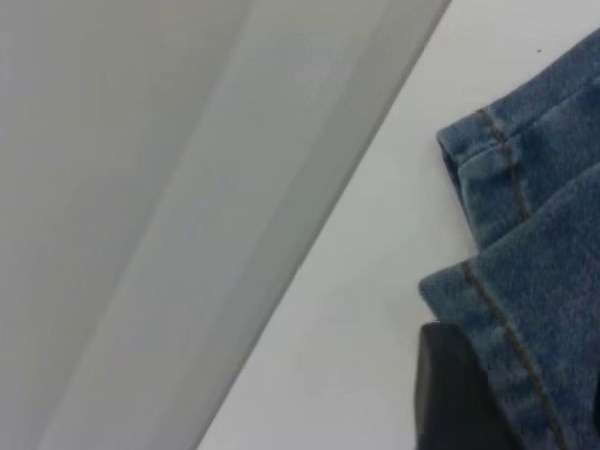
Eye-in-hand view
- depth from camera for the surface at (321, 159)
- 28.2 centimetres.
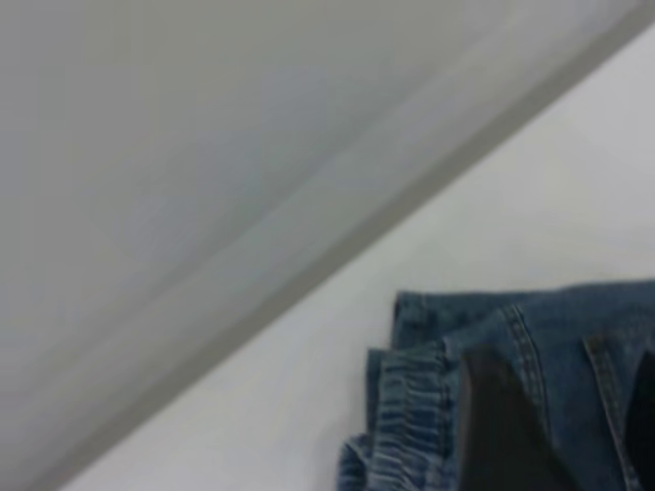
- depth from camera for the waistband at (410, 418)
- 41.4 centimetres.
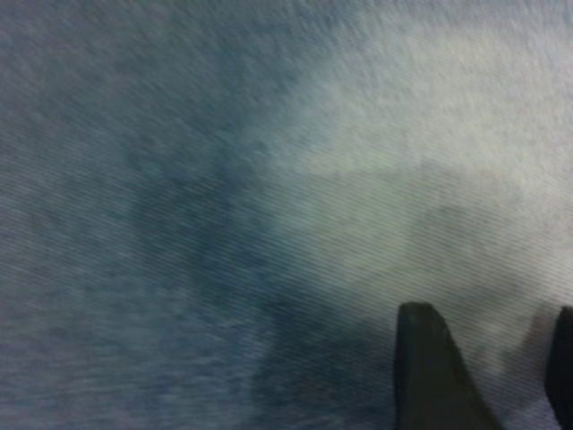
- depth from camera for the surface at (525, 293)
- 12.8 centimetres.
